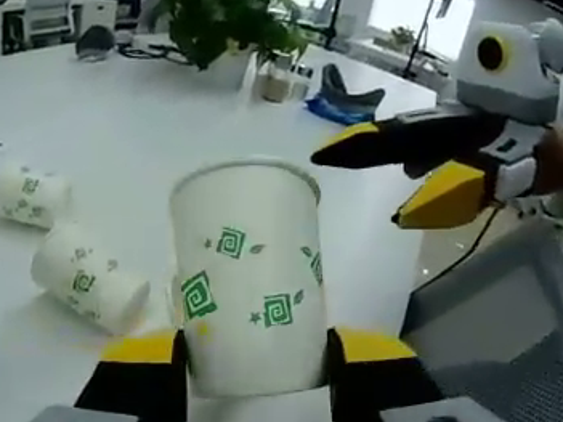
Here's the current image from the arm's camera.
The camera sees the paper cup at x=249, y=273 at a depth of 104 mm.
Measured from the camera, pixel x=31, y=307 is 234 mm away.
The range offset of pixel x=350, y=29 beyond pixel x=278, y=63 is 3396 mm.
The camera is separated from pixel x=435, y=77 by 2852 mm.
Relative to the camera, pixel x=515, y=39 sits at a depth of 160 mm.
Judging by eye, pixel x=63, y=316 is 241 mm from the camera.
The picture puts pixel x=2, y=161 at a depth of 361 mm.
